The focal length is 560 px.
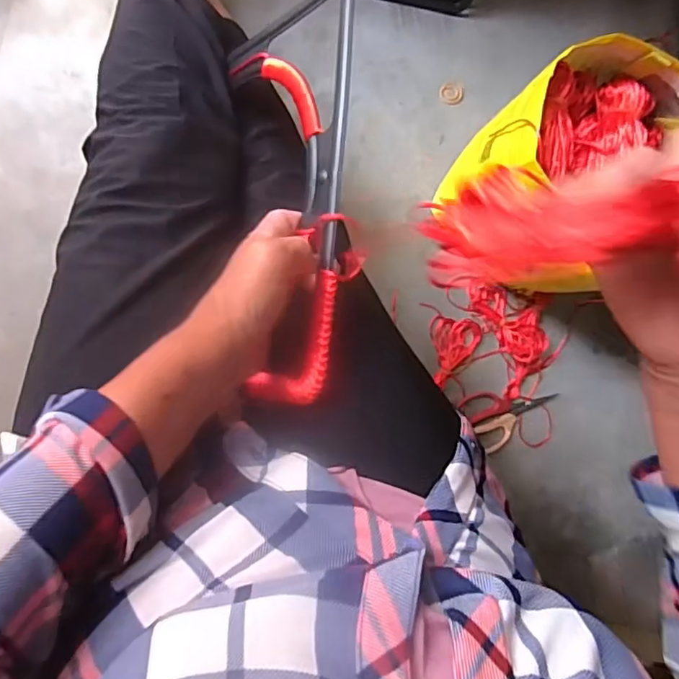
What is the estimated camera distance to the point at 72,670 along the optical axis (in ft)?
0.997

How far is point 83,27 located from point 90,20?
0.047 ft

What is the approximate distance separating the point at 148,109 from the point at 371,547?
37.7cm

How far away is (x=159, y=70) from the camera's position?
1.534 feet

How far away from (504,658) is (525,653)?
1.3cm

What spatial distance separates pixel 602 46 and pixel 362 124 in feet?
1.050

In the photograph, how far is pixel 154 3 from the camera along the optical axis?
1.627 feet

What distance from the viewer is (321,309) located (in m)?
0.381

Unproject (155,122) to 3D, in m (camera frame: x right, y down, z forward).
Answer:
(-0.153, -0.180, 0.435)

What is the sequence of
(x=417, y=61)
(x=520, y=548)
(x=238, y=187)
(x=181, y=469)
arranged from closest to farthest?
(x=181, y=469) < (x=520, y=548) < (x=238, y=187) < (x=417, y=61)

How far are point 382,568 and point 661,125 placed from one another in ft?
1.928

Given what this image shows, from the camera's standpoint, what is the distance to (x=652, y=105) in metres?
0.600

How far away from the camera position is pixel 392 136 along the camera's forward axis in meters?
0.761

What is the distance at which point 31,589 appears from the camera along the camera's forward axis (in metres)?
0.275

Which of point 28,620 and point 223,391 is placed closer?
point 28,620

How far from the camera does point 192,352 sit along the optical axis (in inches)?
12.71

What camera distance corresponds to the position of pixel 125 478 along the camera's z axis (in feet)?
0.988

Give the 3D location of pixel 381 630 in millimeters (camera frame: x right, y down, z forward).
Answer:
(18, 132, 275)

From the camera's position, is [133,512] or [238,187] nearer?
[133,512]

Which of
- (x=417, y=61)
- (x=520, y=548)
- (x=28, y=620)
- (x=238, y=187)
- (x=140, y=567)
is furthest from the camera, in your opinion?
(x=417, y=61)

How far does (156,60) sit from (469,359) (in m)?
0.539

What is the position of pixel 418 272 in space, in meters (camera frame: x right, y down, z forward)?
(0.110, -0.098, 0.786)

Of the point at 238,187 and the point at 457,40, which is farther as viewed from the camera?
the point at 457,40
